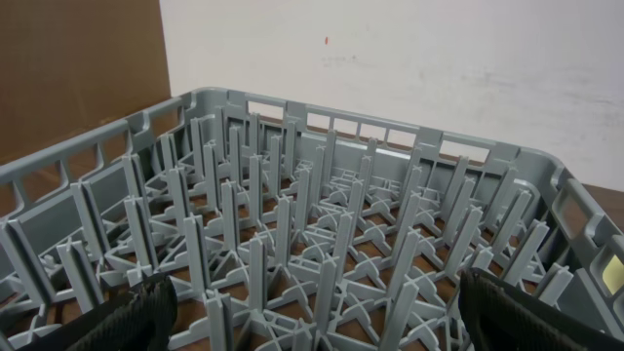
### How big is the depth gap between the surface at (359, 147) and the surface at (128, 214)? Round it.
20 centimetres.

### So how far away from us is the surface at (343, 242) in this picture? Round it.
I'd say 27 centimetres.

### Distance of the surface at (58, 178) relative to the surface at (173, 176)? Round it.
Straight line: 24 centimetres.

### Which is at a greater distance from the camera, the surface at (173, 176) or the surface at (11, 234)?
The surface at (173, 176) is further away.

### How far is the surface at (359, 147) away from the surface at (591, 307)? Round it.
Close to 29 centimetres.

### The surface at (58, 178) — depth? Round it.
41 centimetres from the camera.

